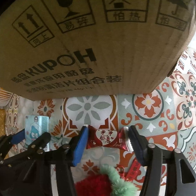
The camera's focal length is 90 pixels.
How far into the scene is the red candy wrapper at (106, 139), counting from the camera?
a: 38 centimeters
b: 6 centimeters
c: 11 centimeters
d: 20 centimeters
c
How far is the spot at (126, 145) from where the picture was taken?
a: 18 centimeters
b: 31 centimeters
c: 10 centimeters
c
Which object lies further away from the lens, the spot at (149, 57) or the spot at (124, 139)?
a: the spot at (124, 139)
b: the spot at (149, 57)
a
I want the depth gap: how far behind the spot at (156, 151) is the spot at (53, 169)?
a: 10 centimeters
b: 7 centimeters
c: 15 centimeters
b
